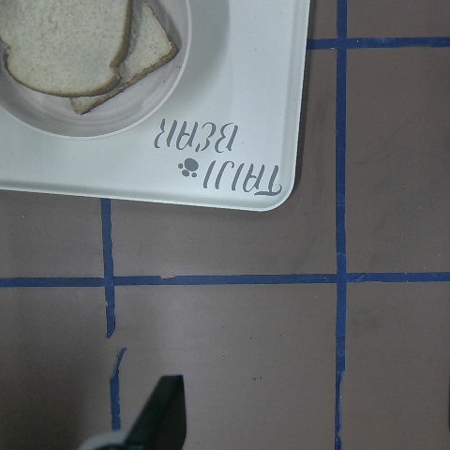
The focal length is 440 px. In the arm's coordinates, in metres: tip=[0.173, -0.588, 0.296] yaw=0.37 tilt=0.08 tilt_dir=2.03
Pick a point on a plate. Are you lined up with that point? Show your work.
Plate: pixel (50, 114)
Where the gripper would land: (296, 270)
Gap right in the picture ~ -0.249 m
Gap up in the picture ~ 0.167 m
Picture right, in the arm's axes = (cos(yaw), sin(yaw)) = (cos(0.37), sin(0.37)) = (0.932, 0.362)
Picture up, in the arm's axes = (-sin(yaw), cos(yaw)) = (-0.362, 0.932)
Move = gap right * picture right + gap up * picture up = -0.249 * (0.932, 0.362) + 0.167 * (-0.362, 0.932) = (-0.293, 0.066) m
Target = tip + move = (0.173, -0.588) + (-0.293, 0.066) = (-0.120, -0.522) m
Distance to move = sqrt((-0.293)**2 + 0.066**2) = 0.300 m
Lined up (within 0.02 m)? 0.300 >= 0.02, so no
